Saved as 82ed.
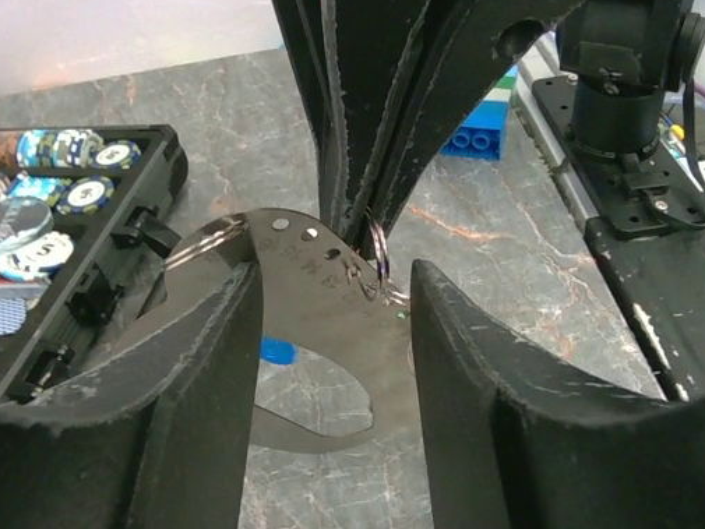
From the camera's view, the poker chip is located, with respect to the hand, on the left.
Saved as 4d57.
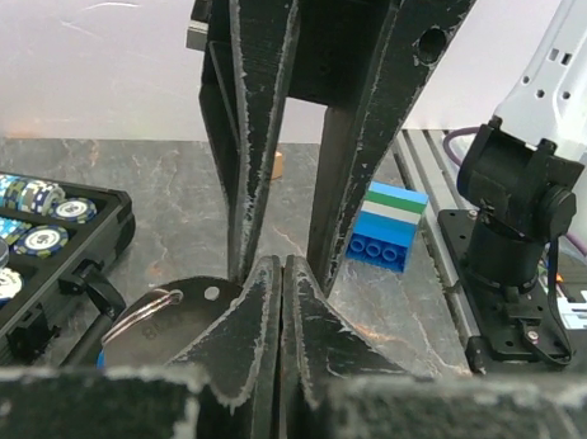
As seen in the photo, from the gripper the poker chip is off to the left.
